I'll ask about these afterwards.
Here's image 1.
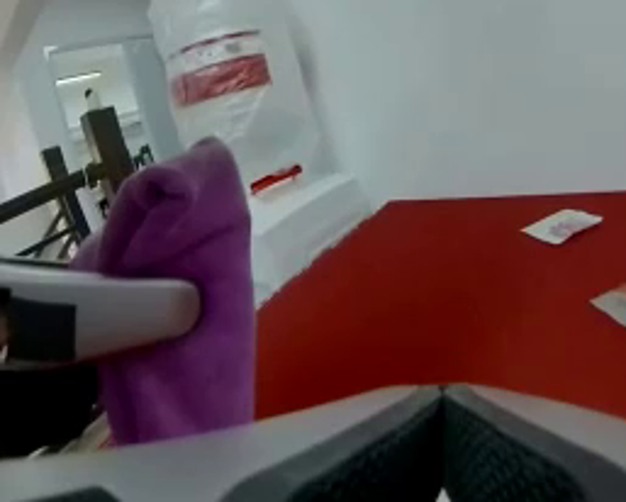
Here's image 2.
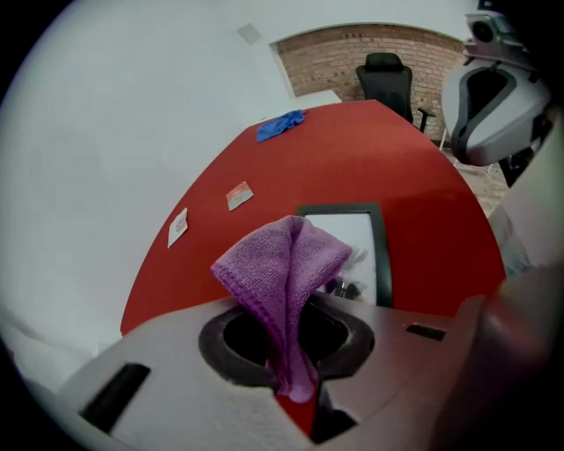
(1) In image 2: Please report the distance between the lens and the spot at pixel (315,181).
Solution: 0.236 metres
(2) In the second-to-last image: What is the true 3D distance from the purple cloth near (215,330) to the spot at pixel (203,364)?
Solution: 0.015 metres
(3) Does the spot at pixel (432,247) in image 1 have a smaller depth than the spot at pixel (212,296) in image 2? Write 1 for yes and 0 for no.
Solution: 0
